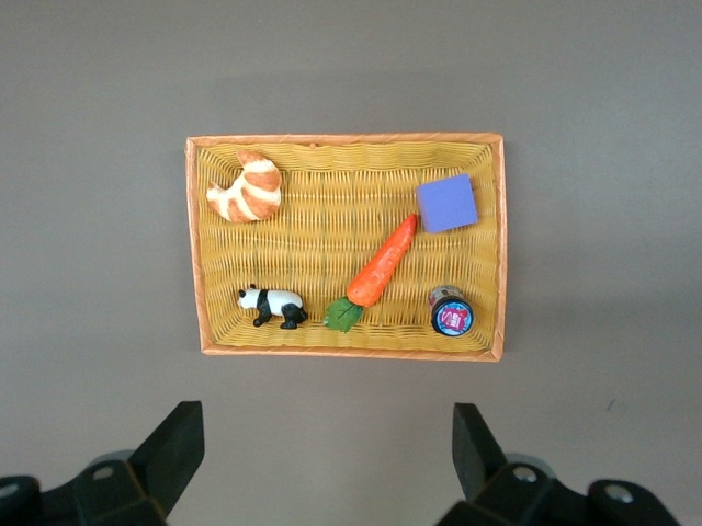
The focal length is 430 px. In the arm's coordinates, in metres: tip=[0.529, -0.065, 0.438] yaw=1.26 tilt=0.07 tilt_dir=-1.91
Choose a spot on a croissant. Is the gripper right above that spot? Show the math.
Croissant: pixel (252, 199)
Spot straight below the gripper: (368, 288)
Error right in the image: about -0.147 m
Error up in the image: about 0.118 m
Image right, in the arm's axes = (cos(yaw), sin(yaw)) = (cos(1.26), sin(1.26)) = (0.306, 0.952)
Image up, in the arm's axes = (-sin(yaw), cos(yaw)) = (-0.952, 0.306)
Move = error right * image right + error up * image up = -0.147 * (0.306, 0.952) + 0.118 * (-0.952, 0.306) = (-0.157, -0.104) m
Target = tip + move = (0.529, -0.065) + (-0.157, -0.104) = (0.372, -0.169) m
Distance to move = sqrt((-0.157)^2 + (-0.104)^2) = 0.188 m
Lined up (within 0.02 m)? 0.188 >= 0.02, so no
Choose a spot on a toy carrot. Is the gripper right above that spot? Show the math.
Toy carrot: pixel (364, 290)
Spot straight below the gripper: (368, 288)
Error right in the image: about -0.005 m
Error up in the image: about -0.004 m
Image right, in the arm's axes = (cos(yaw), sin(yaw)) = (cos(1.26), sin(1.26)) = (0.306, 0.952)
Image up, in the arm's axes = (-sin(yaw), cos(yaw)) = (-0.952, 0.306)
Move = error right * image right + error up * image up = -0.005 * (0.306, 0.952) + (-0.004) * (-0.952, 0.306) = (0.002, -0.006) m
Target = tip + move = (0.529, -0.065) + (0.002, -0.006) = (0.531, -0.071) m
Distance to move = sqrt(0.002^2 + (-0.006)^2) = 0.006 m
Lined up (within 0.02 m)? 0.006 < 0.02, so yes
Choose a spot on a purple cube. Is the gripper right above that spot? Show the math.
Purple cube: pixel (446, 202)
Spot straight below the gripper: (368, 288)
Error right in the image: about 0.098 m
Error up in the image: about 0.108 m
Image right, in the arm's axes = (cos(yaw), sin(yaw)) = (cos(1.26), sin(1.26)) = (0.306, 0.952)
Image up, in the arm's axes = (-sin(yaw), cos(yaw)) = (-0.952, 0.306)
Move = error right * image right + error up * image up = 0.098 * (0.306, 0.952) + 0.108 * (-0.952, 0.306) = (-0.073, 0.126) m
Target = tip + move = (0.529, -0.065) + (-0.073, 0.126) = (0.456, 0.061) m
Distance to move = sqrt((-0.073)^2 + 0.126^2) = 0.146 m
Lined up (within 0.02 m)? 0.146 >= 0.02, so no
